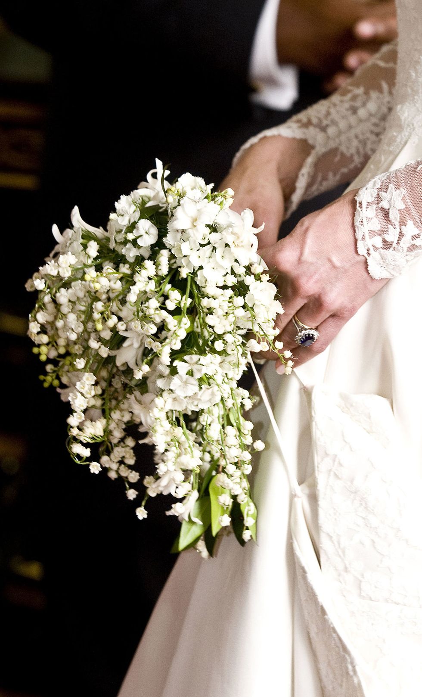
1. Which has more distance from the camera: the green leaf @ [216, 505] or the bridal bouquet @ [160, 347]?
The green leaf.
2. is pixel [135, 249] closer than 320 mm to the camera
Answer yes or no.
No.
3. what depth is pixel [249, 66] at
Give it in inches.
41.2 in.
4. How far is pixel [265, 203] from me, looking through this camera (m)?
0.812 m.
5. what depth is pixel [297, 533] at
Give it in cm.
70.5 cm.
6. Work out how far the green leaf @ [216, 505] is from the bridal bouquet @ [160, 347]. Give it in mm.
181 mm.
